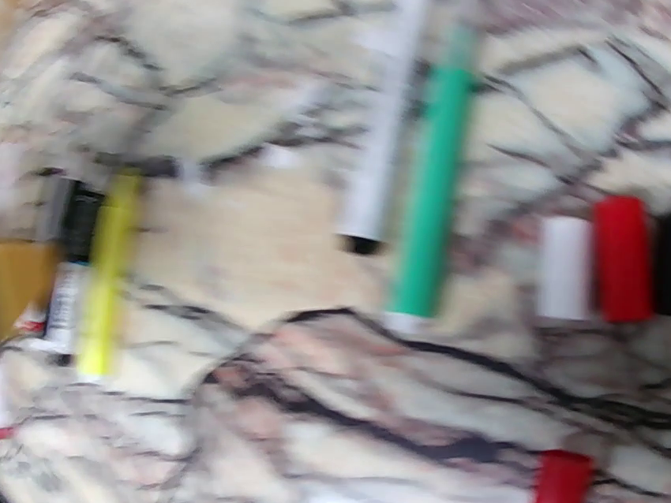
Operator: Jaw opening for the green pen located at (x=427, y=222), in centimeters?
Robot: About 1.4 cm across.
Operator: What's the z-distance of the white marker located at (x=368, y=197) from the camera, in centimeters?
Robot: 19.0 cm from the camera.
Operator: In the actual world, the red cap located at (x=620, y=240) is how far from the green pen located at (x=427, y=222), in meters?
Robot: Approximately 0.065 m.
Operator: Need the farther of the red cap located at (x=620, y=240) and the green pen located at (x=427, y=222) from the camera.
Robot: The green pen.
